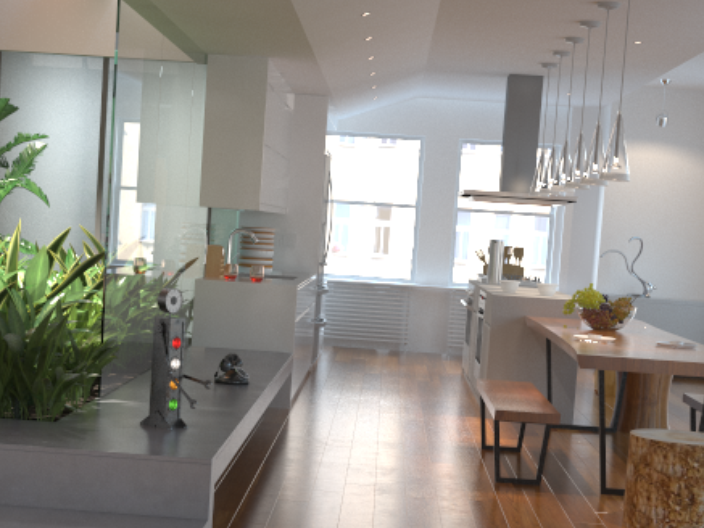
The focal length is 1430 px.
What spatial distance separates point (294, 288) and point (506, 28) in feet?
7.01

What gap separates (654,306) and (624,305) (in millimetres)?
5045

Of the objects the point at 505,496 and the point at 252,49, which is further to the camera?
the point at 252,49

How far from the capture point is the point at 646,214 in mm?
13786

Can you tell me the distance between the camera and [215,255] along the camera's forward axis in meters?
9.78

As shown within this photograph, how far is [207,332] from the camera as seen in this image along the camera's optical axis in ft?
30.7

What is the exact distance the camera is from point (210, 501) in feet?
16.5

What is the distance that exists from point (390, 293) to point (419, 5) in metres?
6.35

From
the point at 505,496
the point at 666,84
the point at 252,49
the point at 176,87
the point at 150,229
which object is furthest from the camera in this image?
the point at 666,84

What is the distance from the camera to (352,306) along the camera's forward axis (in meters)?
14.4

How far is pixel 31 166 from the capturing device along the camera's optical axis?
9.21 meters

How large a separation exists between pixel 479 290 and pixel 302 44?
3.11 meters

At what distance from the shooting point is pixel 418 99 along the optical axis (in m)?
14.4

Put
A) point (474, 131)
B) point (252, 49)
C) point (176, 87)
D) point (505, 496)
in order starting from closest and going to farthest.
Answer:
point (505, 496)
point (176, 87)
point (252, 49)
point (474, 131)

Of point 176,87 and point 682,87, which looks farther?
point 682,87

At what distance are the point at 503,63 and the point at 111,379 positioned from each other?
17.4 feet

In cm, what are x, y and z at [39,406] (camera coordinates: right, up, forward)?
(-130, -59, 590)

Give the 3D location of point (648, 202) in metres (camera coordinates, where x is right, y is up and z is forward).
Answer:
(2.83, 0.58, 13.79)

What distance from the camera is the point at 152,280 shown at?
7.69m

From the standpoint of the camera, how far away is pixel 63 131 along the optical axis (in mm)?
10008

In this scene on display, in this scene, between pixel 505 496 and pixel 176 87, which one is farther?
pixel 176 87

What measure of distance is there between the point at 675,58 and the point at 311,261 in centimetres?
340

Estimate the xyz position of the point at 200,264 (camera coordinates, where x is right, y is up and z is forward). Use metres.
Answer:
(-1.02, -0.01, 9.66)
